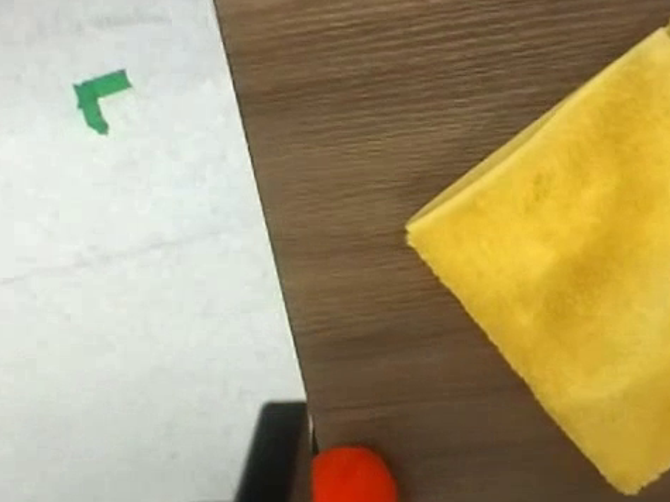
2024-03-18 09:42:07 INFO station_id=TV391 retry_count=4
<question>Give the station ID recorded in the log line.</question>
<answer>The station ID is TV391.</answer>
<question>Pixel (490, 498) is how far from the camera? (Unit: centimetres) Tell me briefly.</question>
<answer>55.6 cm from the camera.</answer>
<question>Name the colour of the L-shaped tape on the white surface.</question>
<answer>The L-shaped tape is green.</answer>
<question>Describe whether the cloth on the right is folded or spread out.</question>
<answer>Folded</answer>
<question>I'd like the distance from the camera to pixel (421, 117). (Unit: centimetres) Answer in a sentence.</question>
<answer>I'd estimate 50.5 cm.</answer>
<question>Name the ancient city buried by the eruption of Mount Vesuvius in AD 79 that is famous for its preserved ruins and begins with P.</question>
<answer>Pompeii</answer>
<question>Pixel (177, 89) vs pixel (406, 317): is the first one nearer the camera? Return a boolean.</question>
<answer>False</answer>
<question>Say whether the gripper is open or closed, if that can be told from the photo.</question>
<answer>It can't be told for certain, because too little of the gripper is in view.</answer>
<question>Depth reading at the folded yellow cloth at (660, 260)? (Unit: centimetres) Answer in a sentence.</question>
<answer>It's 48.5 cm away.</answer>
